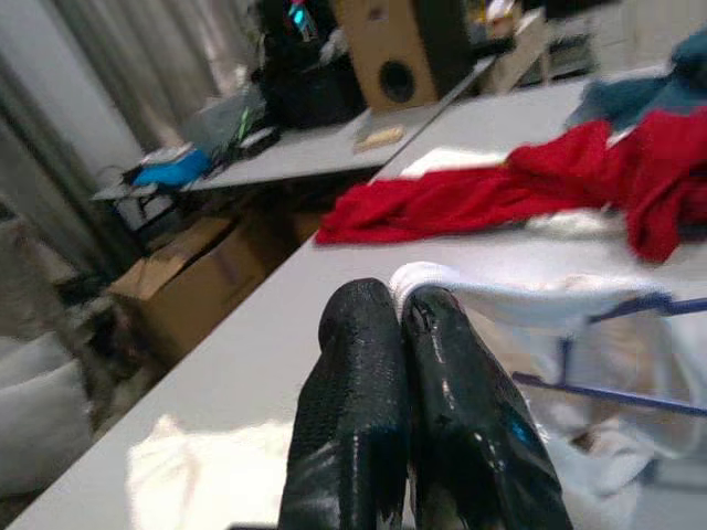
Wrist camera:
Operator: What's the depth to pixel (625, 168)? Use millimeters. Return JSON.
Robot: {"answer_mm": 463}
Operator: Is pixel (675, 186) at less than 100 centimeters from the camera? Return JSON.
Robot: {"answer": true}
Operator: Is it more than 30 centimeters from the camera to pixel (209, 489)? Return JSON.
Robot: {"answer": true}
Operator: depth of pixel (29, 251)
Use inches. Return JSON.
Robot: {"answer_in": 40.5}
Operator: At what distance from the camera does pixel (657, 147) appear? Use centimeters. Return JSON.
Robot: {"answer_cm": 43.1}
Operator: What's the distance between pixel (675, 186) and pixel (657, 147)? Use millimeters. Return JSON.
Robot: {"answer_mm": 41}
